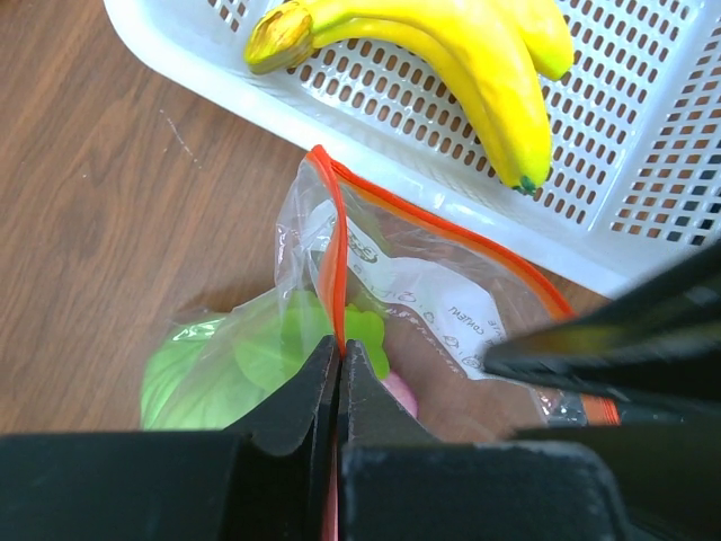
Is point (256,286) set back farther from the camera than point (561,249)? yes
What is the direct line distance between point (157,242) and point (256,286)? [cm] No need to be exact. 7
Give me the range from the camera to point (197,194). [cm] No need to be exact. 30
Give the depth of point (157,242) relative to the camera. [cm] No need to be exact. 30
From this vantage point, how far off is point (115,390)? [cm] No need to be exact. 31
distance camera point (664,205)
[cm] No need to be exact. 28
